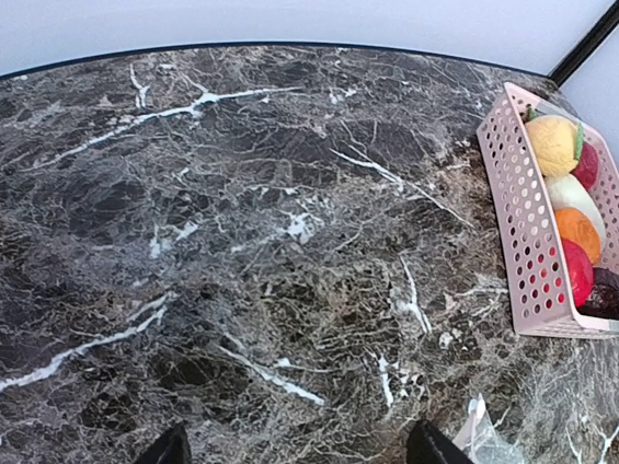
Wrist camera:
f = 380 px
### what vertical direction in the picture gets the gripper away from the yellow fruit seen at 550,132, down or up?
down

### In the image, should the yellow fruit seen at 550,132 move up or down to reach the red apple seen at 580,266?
down

### Hey, is the yellow fruit seen at 550,132 off to the left of your fingertips?
no

### Which sideways direction, as seen in the image, moves the gripper away from the red apple?
left

